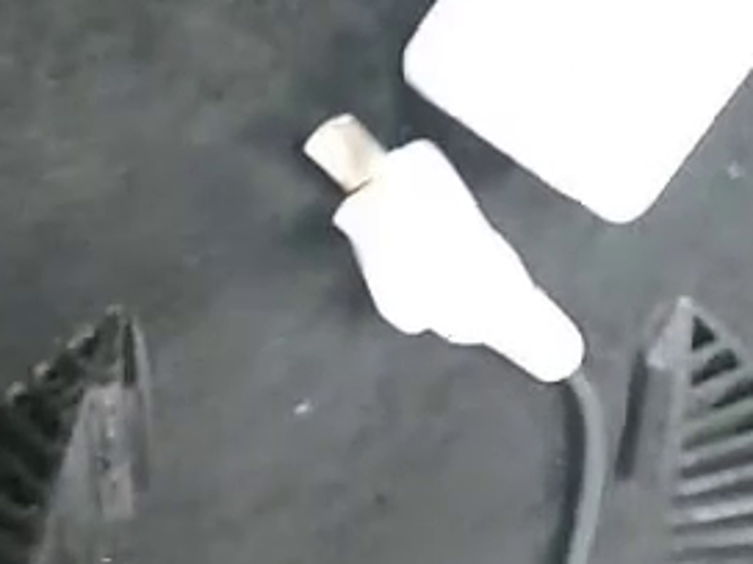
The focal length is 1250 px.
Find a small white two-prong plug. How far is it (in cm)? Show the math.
Pixel: (436, 255)
Edges: (375, 303), (485, 219)
Span in the image = sqrt((485 - 375)**2 + (303 - 219)**2) = 138 px
Real span ~ 1.8 cm
Distance from the camera = focal length * real span / span in the image = 1250 * 1.8 / 138 = 16.3 cm
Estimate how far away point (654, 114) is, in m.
0.142
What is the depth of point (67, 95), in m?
0.145
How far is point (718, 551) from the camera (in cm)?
9.6
